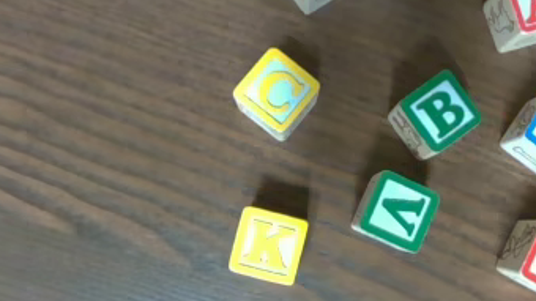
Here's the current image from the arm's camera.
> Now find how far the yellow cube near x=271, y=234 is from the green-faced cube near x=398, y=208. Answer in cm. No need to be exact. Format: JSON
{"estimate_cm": 6}
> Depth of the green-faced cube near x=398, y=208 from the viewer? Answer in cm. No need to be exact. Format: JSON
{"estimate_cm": 24}
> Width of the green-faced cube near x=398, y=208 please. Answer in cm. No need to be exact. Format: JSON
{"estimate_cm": 3}
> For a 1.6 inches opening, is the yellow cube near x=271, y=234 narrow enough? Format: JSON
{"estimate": true}
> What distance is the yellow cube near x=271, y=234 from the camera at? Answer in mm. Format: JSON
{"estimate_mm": 230}
